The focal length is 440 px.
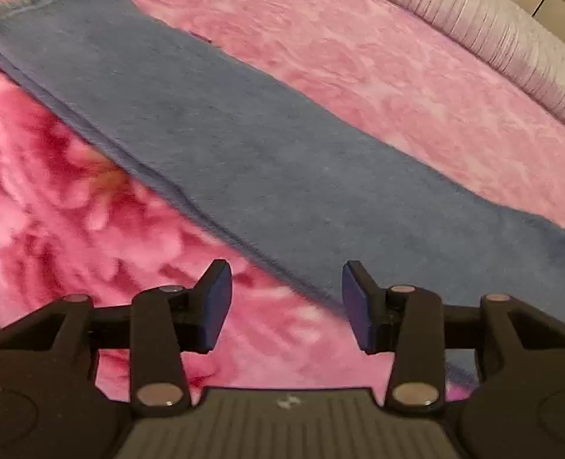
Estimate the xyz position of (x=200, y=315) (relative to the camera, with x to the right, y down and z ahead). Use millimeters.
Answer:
(-19, 20, 102)

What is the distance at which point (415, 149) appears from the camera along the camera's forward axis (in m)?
0.438

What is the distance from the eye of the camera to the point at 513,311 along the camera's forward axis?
0.291 feet

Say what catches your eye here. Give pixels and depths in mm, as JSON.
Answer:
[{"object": "pink floral blanket", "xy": [355, 37], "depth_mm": 581}]

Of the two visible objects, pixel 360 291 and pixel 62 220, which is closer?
pixel 360 291

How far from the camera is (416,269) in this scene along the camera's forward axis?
303 mm

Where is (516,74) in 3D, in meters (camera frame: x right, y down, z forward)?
(0.502, -0.322, 0.806)

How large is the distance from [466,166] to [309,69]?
21.0cm

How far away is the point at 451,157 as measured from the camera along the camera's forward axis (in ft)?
1.526

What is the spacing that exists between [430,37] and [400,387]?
31.95 inches

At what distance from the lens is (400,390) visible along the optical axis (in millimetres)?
67

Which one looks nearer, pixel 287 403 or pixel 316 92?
pixel 287 403

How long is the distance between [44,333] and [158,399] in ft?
0.126

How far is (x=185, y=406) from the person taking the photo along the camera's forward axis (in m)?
0.066

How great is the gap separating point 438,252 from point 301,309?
0.445ft

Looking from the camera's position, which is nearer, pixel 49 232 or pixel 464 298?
pixel 49 232

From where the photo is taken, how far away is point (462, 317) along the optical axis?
0.095 meters

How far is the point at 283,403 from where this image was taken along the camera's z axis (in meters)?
0.065
